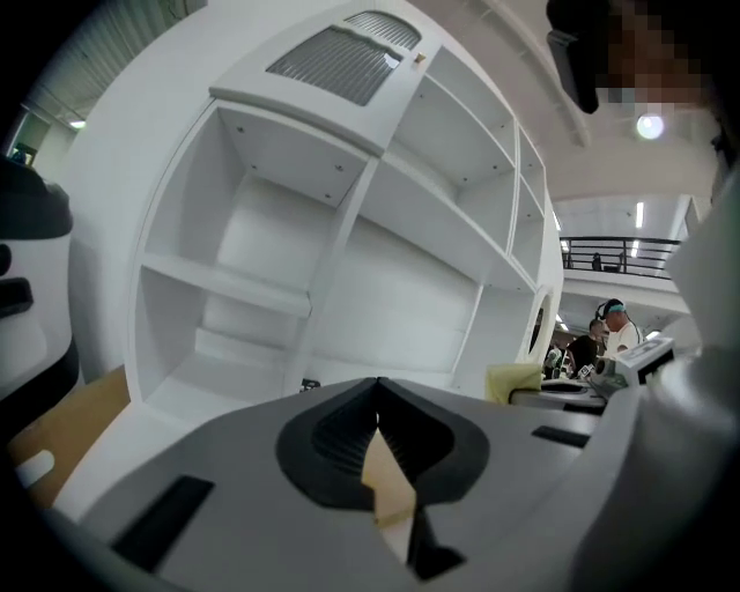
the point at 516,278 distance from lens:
46.3 centimeters
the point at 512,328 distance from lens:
55.7 centimeters
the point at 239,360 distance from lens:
38.3 centimeters
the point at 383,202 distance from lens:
35.9 centimeters
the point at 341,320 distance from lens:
51.3 centimeters
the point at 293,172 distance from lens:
29.8 centimeters
